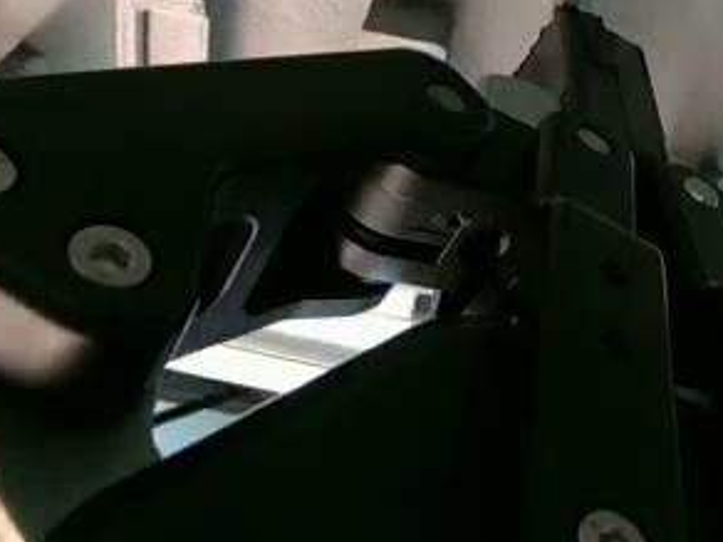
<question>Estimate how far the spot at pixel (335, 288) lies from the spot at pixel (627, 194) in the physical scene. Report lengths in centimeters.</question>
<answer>3.6 centimeters</answer>
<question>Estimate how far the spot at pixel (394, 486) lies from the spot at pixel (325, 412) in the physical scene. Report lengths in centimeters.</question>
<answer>0.8 centimeters</answer>
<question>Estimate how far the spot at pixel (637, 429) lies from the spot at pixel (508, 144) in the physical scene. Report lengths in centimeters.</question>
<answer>5.4 centimeters</answer>
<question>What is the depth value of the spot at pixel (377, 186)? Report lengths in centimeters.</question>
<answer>11.1 centimeters</answer>
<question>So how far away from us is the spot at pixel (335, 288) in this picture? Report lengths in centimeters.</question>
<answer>11.5 centimeters</answer>
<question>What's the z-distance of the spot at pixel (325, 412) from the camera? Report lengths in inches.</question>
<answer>3.1 inches</answer>
